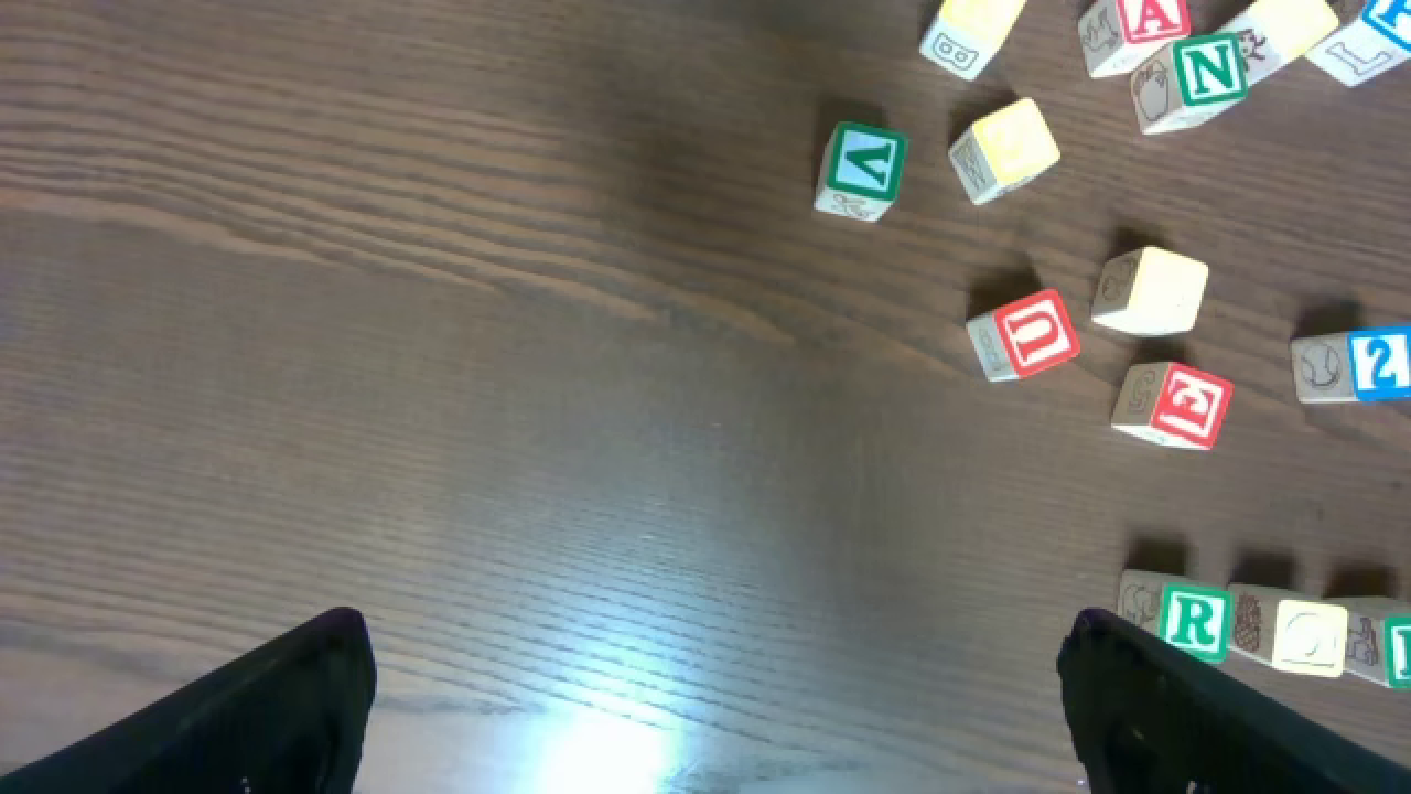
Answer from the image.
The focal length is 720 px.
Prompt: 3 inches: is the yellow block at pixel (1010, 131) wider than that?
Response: No

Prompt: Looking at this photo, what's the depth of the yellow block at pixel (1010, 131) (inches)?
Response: Around 11.8 inches

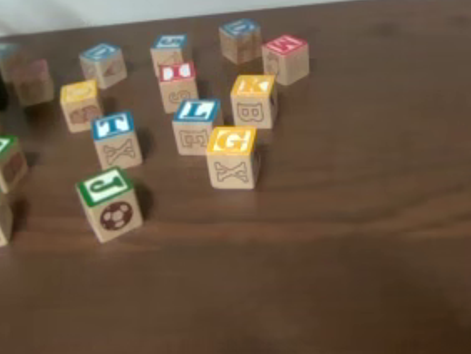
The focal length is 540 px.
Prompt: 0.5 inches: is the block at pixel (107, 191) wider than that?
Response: Yes

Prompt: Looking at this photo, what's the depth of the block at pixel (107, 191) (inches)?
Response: Around 13.0 inches

